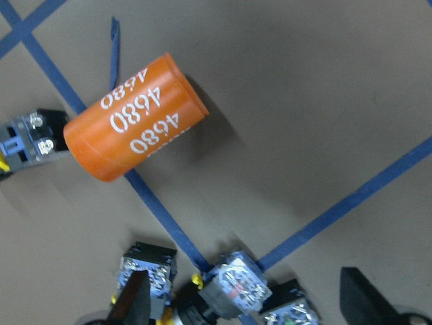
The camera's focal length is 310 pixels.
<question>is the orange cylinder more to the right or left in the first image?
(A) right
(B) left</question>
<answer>B</answer>
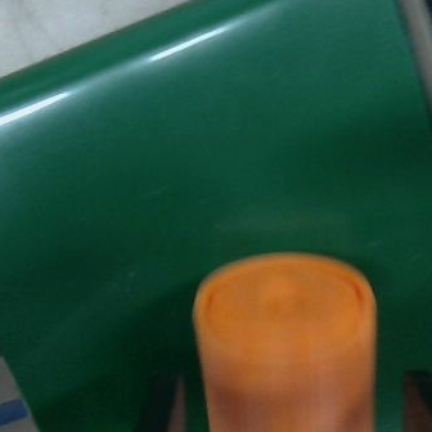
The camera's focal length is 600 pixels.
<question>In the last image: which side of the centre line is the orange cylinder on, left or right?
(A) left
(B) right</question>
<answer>B</answer>
